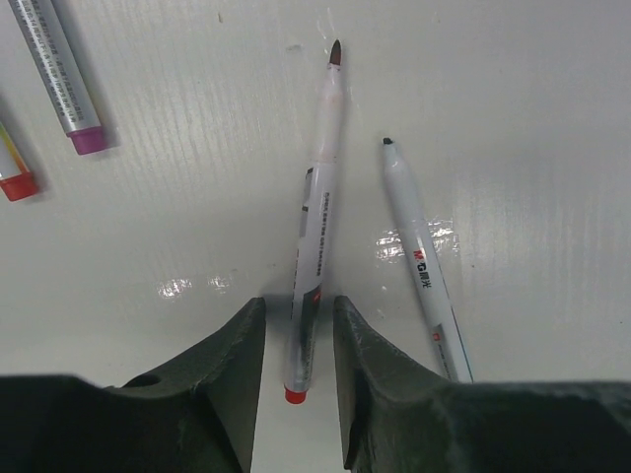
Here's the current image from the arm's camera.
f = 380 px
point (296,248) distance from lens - 14.1 centimetres.
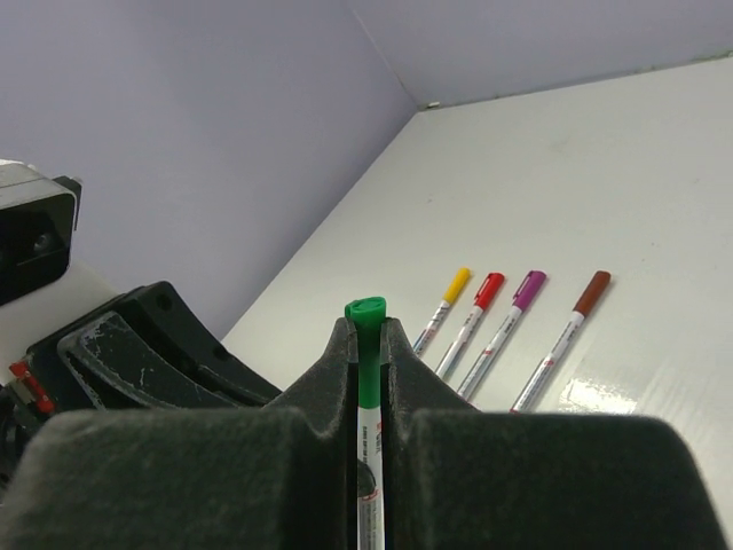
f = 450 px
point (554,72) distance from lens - 63.3 centimetres.
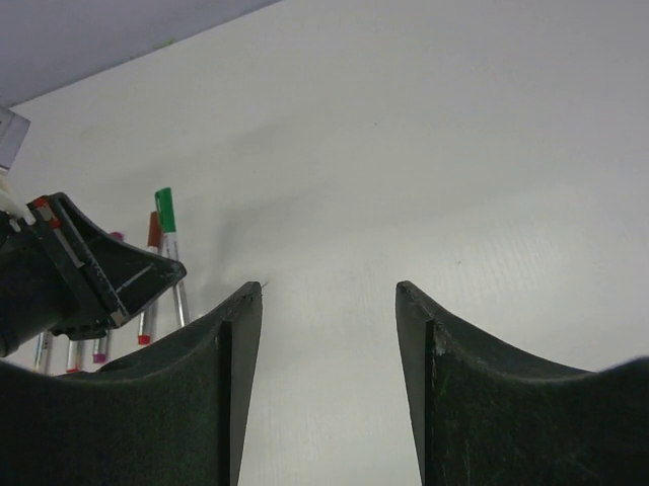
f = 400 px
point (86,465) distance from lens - 4.9 centimetres.
